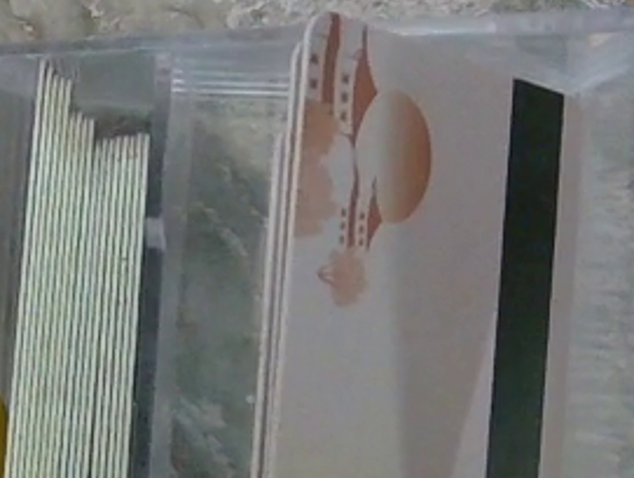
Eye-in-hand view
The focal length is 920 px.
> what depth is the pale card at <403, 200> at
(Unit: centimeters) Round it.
About 10 cm
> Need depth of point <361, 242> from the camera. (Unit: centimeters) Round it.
About 9 cm
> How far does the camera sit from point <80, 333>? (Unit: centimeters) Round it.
About 11 cm
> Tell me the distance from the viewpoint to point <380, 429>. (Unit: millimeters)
About 97 mm
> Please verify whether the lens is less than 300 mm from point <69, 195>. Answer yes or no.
Yes
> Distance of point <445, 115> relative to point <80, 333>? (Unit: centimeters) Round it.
About 5 cm
